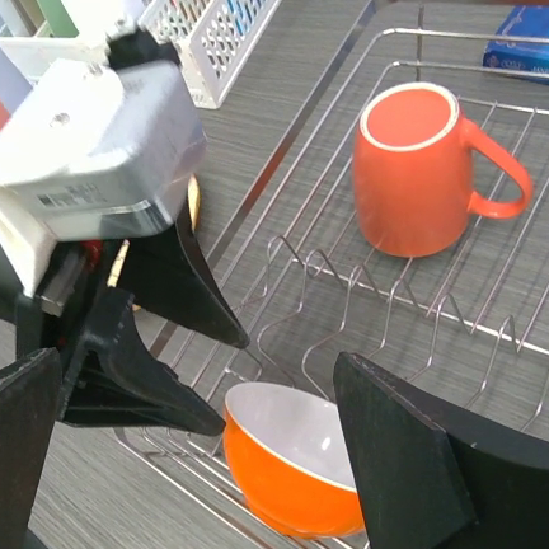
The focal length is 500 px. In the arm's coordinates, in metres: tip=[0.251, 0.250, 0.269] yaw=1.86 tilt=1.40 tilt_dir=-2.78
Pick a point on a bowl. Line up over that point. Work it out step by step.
Bowl: pixel (285, 445)
Spot straight below the gripper: (293, 453)
Error right in the image ≈ -0.004 m
Error up in the image ≈ 0.005 m
Image right, in the arm's axes = (cos(yaw), sin(yaw)) = (cos(1.86), sin(1.86)) = (-0.285, 0.958)
Image up, in the arm's axes = (-sin(yaw), cos(yaw)) = (-0.958, -0.285)
Move = error right · image right + error up · image up = -0.004 · (-0.285, 0.958) + 0.005 · (-0.958, -0.285) = (-0.004, -0.005) m
New position = tip + move = (0.251, 0.250) + (-0.004, -0.005) = (0.247, 0.245) m
Distance to move = √((-0.004)² + (-0.005)²) = 0.006 m
Lined up before moving (within 0.02 m)? 0.006 < 0.02, so yes
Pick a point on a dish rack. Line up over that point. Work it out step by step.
Dish rack: pixel (494, 323)
Spot straight below the gripper: (293, 453)
Error right in the image ≈ 0.129 m
Error up in the image ≈ 0.107 m
Image right, in the arm's axes = (cos(yaw), sin(yaw)) = (cos(1.86), sin(1.86)) = (-0.285, 0.958)
Image up, in the arm's axes = (-sin(yaw), cos(yaw)) = (-0.958, -0.285)
Move = error right · image right + error up · image up = 0.129 · (-0.285, 0.958) + 0.107 · (-0.958, -0.285) = (-0.139, 0.093) m
New position = tip + move = (0.251, 0.250) + (-0.139, 0.093) = (0.112, 0.343) m
Distance to move = √((-0.139)² + 0.093²) = 0.167 m
Lined up before moving (within 0.02 m)? 0.167 ≥ 0.02, so no
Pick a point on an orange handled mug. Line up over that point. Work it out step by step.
Orange handled mug: pixel (414, 145)
Spot straight below the gripper: (293, 453)
Error right in the image ≈ 0.091 m
Error up in the image ≈ 0.168 m
Image right, in the arm's axes = (cos(yaw), sin(yaw)) = (cos(1.86), sin(1.86)) = (-0.285, 0.958)
Image up, in the arm's axes = (-sin(yaw), cos(yaw)) = (-0.958, -0.285)
Move = error right · image right + error up · image up = 0.091 · (-0.285, 0.958) + 0.168 · (-0.958, -0.285) = (-0.187, 0.039) m
New position = tip + move = (0.251, 0.250) + (-0.187, 0.039) = (0.064, 0.289) m
Distance to move = √((-0.187)² + 0.039²) = 0.191 m
Lined up before moving (within 0.02 m)? 0.191 ≥ 0.02, so no
